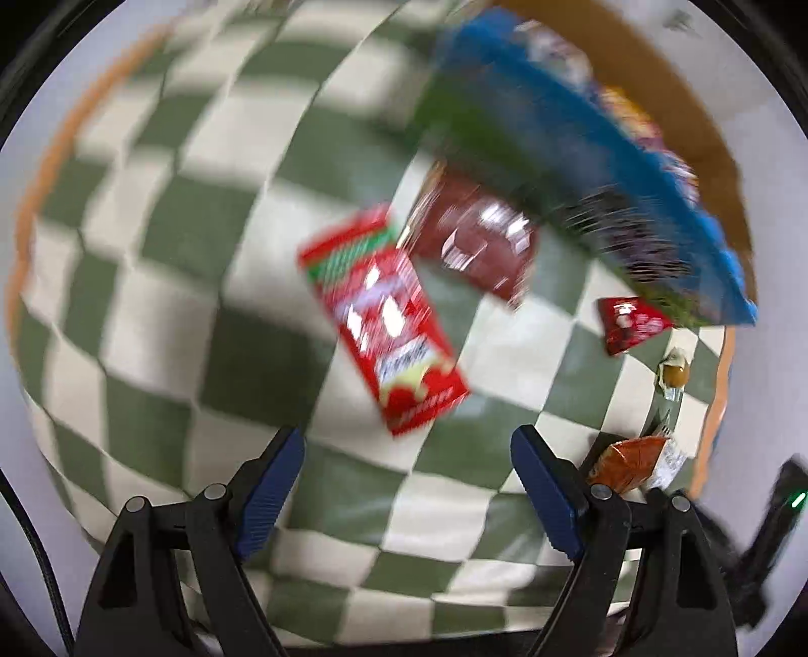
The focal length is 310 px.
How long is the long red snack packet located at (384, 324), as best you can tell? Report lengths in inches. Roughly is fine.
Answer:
5
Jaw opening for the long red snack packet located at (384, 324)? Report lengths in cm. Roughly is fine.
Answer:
5
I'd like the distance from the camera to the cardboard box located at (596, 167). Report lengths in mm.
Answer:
122
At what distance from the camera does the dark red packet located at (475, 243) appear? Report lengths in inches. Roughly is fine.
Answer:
7
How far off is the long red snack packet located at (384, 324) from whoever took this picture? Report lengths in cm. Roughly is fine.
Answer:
18
